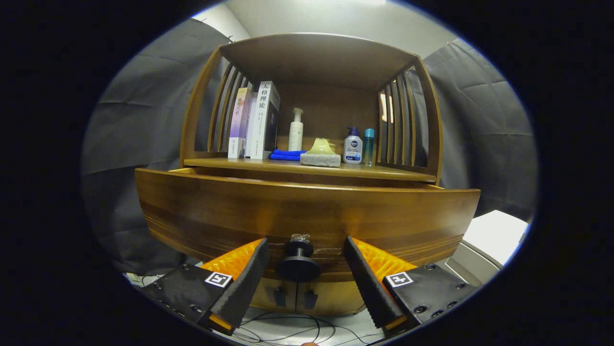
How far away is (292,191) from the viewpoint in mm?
131

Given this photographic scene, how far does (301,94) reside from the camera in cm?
54.7

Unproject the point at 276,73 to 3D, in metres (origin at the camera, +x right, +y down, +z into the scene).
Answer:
(-0.129, -0.443, 0.440)

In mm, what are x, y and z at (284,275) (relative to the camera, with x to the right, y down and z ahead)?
(-23, 94, 109)

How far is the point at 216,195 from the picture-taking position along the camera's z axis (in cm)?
13.2

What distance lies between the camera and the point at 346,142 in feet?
1.616

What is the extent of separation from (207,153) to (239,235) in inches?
12.38

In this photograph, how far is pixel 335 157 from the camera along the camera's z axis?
10.56 inches

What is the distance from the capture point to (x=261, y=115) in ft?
1.232

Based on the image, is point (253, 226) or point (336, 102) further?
point (336, 102)

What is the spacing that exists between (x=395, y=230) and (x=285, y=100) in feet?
2.036

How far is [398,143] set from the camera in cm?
42.8

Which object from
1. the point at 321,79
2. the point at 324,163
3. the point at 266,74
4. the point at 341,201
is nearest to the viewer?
the point at 341,201

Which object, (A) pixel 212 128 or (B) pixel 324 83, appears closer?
(A) pixel 212 128

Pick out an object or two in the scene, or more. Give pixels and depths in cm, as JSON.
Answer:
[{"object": "slim teal bottle", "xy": [368, 146], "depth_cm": 49.6}, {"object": "folded blue cloth", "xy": [286, 153], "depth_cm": 42.5}, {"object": "white pump bottle", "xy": [296, 130], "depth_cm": 47.1}, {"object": "pale sponge", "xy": [320, 154], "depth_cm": 26.5}]

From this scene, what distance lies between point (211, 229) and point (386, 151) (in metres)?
0.542

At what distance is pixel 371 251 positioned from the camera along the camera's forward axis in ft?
0.364

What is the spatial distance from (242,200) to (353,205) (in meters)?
0.101
